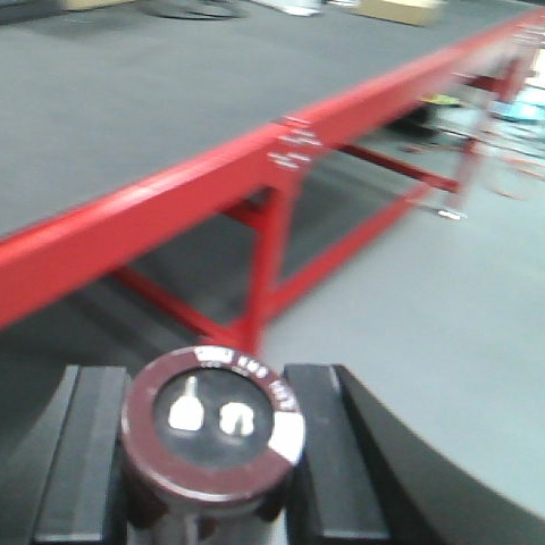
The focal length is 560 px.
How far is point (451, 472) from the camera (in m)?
0.082
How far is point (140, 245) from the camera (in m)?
0.784
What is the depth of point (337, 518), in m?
0.081
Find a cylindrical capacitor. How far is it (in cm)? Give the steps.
Position in the image: (212, 428)
Edge pixels: (123, 445), (302, 445)
Apparent size = 302 - 123 = 179 px
Real size ~ 2.9 cm
Distance = focal length * real size / apparent size = 560 * 2.9 / 179 = 9.1 cm
